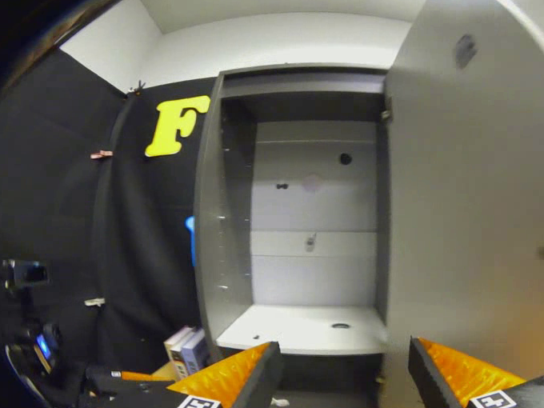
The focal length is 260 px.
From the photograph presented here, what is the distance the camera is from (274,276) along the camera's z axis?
70.6 cm

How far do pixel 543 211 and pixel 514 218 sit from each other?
2.9cm

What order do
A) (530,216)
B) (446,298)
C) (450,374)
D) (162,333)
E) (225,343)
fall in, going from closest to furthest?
(450,374) < (530,216) < (446,298) < (225,343) < (162,333)

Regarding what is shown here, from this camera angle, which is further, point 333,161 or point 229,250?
point 333,161

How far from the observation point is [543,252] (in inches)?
3.22

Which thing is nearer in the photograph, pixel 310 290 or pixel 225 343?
pixel 225 343

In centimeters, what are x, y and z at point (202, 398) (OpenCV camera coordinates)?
(-3.7, 8.7, 7.5)

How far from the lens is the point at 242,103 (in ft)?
1.881

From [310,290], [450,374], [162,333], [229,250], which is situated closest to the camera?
[450,374]

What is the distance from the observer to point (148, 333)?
2.825ft

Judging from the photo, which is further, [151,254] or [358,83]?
[151,254]

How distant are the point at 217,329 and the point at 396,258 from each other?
38.5cm

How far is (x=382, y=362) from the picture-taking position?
1.253 ft

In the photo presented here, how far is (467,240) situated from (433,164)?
121 millimetres

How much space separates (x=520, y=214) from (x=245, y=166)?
0.630 m

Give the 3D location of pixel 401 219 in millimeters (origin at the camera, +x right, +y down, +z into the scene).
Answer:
(198, 25, 358)

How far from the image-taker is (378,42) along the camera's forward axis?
973 mm

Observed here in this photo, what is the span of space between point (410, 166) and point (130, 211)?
103.2 cm

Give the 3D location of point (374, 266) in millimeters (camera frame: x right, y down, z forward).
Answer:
(281, 198, 649)

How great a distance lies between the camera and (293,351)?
0.407 meters

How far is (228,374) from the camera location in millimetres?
99

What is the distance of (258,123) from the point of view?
76.2 centimetres

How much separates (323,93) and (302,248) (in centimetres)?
45.7
